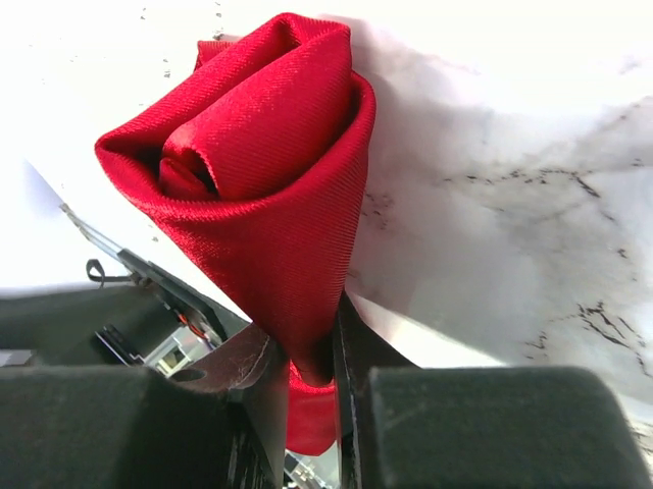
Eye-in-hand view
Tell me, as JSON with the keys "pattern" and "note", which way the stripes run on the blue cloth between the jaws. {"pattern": null, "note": "The cloth between the jaws is plain red, not blue, and has no stripes."}
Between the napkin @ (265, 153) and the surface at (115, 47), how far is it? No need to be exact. 13 cm.
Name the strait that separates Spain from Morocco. The Strait of Gibraltar
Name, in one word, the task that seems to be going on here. Gripping
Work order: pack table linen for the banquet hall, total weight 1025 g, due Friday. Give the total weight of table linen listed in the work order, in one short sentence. The total weight listed is 1025 g.
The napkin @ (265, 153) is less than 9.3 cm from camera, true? Yes.
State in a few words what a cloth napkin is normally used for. Wiping the mouth and hands
